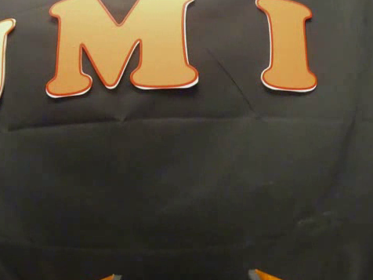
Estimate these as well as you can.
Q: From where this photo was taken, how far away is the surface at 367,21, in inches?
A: Its depth is about 23.5 inches.
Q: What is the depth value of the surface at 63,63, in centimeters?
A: The camera is 53.9 centimeters from the surface at 63,63.
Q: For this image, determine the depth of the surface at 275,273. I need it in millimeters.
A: Approximately 667 millimeters.
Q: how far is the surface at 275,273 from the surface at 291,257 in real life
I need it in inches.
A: I'd say 3.1 inches.
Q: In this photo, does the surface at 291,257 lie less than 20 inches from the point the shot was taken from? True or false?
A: false
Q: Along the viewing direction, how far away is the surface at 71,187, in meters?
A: It's roughly 0.578 meters from the lens.
